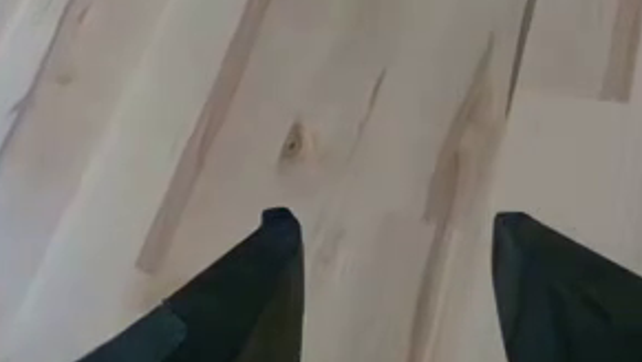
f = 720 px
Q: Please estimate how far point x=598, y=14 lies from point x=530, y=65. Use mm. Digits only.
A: 37
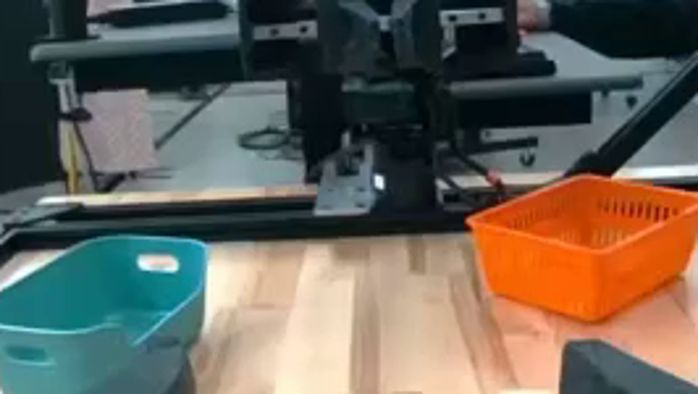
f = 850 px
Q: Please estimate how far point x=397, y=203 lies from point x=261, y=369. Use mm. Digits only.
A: 280
